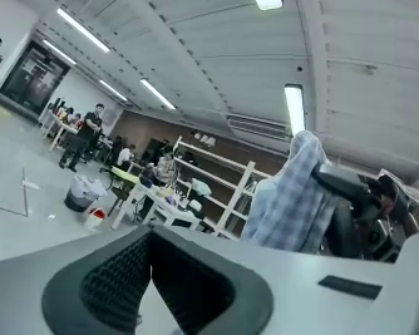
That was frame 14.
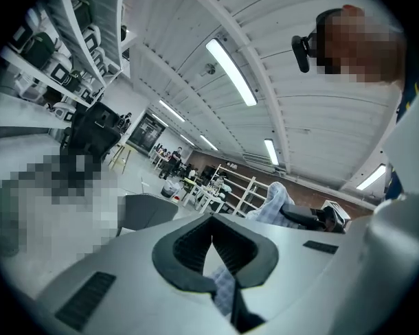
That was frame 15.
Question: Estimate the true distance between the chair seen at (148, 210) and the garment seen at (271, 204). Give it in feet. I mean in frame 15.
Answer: approximately 2.4 ft

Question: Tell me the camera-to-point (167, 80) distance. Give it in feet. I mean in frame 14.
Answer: approximately 12.9 ft

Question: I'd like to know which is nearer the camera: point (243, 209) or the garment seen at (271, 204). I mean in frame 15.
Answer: the garment seen at (271, 204)

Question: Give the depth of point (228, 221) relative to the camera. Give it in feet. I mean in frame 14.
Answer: approximately 12.9 ft

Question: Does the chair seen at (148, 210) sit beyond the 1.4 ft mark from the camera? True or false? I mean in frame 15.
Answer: true

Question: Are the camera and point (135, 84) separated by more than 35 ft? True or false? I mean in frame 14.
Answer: false

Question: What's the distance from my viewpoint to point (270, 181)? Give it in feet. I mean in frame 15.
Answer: approximately 12.5 ft

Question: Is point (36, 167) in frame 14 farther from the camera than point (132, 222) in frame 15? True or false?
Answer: true

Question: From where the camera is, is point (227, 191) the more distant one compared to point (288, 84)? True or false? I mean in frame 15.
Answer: true

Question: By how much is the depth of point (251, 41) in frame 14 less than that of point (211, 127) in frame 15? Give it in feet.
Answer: 6.2 ft

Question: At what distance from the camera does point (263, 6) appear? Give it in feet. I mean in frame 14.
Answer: approximately 3.9 ft

